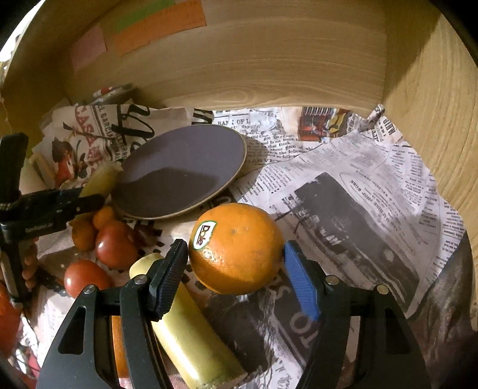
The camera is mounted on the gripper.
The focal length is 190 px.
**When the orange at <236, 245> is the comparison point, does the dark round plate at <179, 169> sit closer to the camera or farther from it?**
farther

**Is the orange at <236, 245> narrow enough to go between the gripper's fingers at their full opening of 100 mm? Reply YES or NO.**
YES

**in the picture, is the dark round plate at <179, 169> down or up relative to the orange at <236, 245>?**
up

